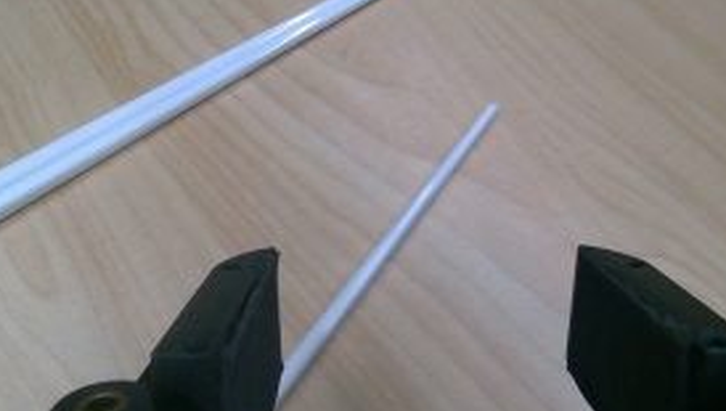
> How far back from the lens is pixel 311,221?
roughly 7.0 inches
> Pixel 435,14 and pixel 165,298: which one is nearer to the camera?
pixel 165,298
> Tell me how far it is between pixel 409,189 and pixel 435,14.
roughly 2.9 inches
> Please report the distance between the lens and pixel 1,178.
roughly 6.8 inches
> If I'm looking through this camera, how far away is pixel 409,189?
roughly 7.3 inches
> How much more distant from the viewpoint is pixel 218,19 than pixel 33,274?
roughly 1.7 inches
> How far do you reckon pixel 311,221 is from pixel 165,298?
roughly 1.9 inches
